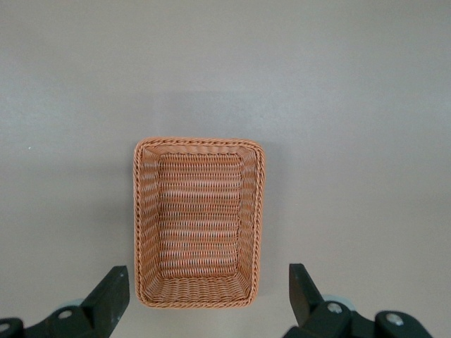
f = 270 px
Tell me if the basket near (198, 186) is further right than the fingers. no
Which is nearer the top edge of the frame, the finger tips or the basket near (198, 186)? the basket near (198, 186)
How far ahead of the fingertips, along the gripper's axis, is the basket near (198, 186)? 40.9 cm
